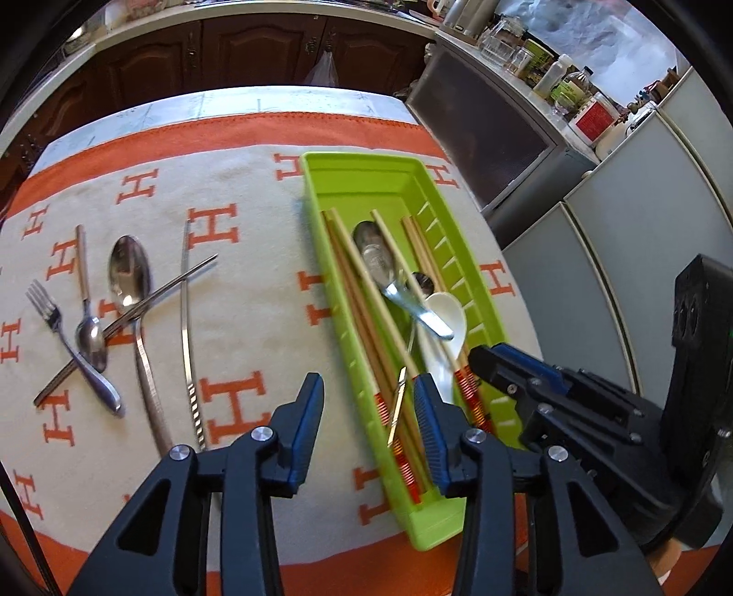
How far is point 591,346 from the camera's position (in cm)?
44.5

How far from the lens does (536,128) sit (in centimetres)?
43.8

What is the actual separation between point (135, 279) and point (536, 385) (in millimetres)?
263

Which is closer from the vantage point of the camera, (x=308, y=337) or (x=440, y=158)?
(x=308, y=337)

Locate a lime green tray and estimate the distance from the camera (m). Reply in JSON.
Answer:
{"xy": [315, 216], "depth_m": 0.190}

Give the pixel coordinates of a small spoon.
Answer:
[88,331]

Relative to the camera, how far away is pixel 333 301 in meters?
0.19

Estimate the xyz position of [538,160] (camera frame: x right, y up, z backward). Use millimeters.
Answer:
(381, 332, -468)

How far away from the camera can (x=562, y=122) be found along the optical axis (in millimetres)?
481

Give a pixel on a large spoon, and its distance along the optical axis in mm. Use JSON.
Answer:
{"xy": [131, 275], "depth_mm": 155}

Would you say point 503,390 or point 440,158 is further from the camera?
point 440,158

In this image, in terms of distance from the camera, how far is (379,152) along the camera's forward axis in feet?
0.99

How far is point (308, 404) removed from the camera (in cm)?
9.6

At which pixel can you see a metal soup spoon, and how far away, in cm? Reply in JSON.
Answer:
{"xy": [378, 257], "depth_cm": 22.1}

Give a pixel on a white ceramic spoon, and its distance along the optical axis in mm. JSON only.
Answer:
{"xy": [456, 311], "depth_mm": 219}

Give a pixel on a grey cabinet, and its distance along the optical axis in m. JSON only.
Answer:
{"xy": [495, 136], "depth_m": 0.558}

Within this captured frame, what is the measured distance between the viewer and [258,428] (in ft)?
0.26

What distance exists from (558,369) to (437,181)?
261 mm

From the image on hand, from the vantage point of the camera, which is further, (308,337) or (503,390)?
(308,337)

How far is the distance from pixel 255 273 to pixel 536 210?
0.66 metres

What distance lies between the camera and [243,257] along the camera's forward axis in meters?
0.21

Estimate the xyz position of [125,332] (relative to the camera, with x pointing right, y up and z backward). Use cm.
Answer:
(-17.9, -1.6, -15.5)

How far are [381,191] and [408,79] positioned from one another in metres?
0.88
